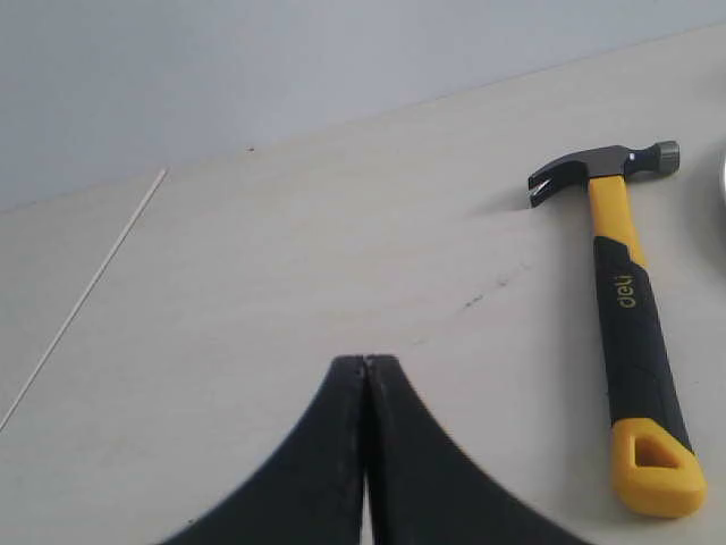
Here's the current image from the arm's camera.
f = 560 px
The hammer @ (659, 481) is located 17.8 cm from the end effector's fingertips.
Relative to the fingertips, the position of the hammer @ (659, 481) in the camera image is lower.
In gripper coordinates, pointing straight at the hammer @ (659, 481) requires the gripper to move down.
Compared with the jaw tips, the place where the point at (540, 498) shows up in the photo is lower.
